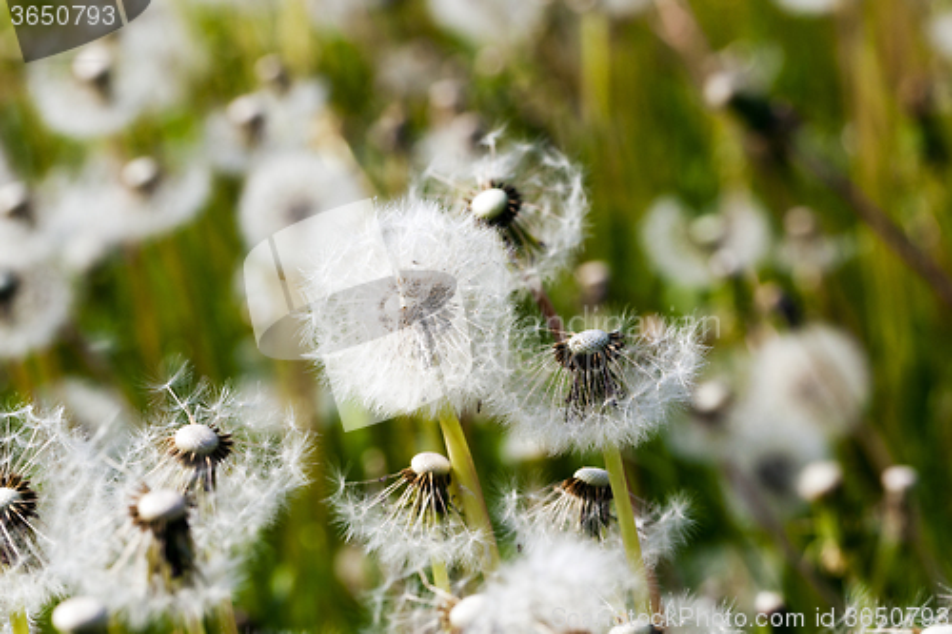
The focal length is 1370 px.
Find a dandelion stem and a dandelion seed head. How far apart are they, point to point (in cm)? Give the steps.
Dandelion stem: pixel (625, 513), depth ~ 26.6 cm
Dandelion seed head: pixel (598, 383), depth ~ 26.7 cm
Difference in the image plane ~ 2.6 cm
Depth difference = 26.7 - 26.6 = 0.1 cm
Total distance = sqrt(difference in the image plane**2 + depth difference**2) = sqrt(2.6**2 + 0.1**2) = 2.6 cm
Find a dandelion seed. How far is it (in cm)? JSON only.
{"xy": [412, 313], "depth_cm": 28.2}
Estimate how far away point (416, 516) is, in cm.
27.9
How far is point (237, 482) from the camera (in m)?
0.276
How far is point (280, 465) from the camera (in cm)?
28.8
